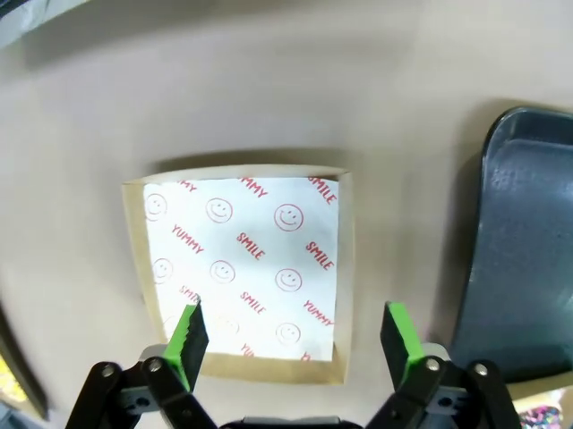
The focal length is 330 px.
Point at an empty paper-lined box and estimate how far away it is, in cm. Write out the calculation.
Position in the image: (246, 260)
Endpoints: (138, 274), (352, 274)
Size in the image = 352 - 138 = 214 px
Actual size ≈ 13.8 cm
Distance = focal length × actual size / size in the image = 330 × 13.8 / 214 = 21.3 cm
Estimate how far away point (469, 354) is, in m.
0.20
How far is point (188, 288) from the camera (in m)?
0.22
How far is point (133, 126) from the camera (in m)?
0.19
